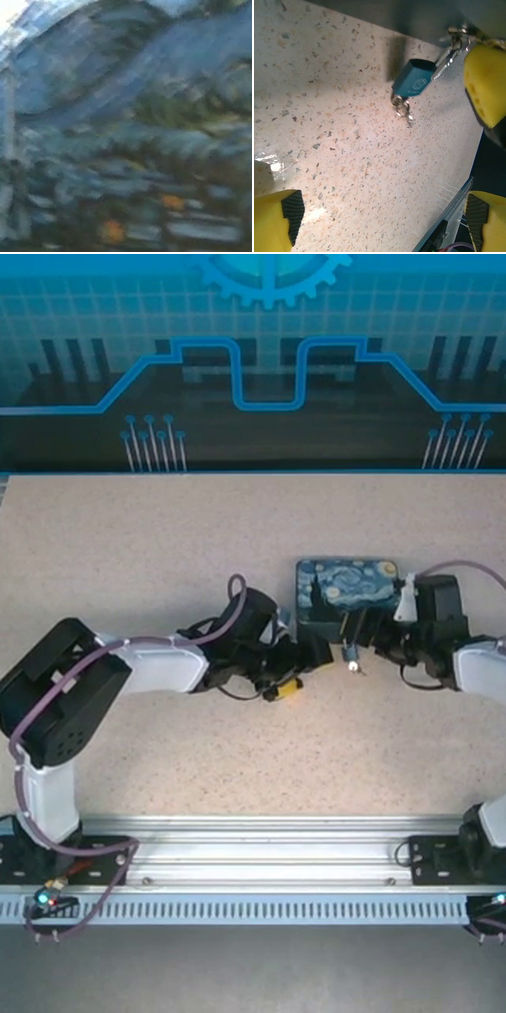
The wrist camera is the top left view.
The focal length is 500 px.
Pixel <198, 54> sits 2.6 inches from the camera.
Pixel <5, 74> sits 3.3 inches from the camera.
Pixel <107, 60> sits 2.9 inches from the camera.
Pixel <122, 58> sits 2.9 inches from the camera.
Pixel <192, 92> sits 2.7 inches from the camera.
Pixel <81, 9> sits 3.0 inches from the camera.
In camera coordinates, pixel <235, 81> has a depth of 2.6 inches.
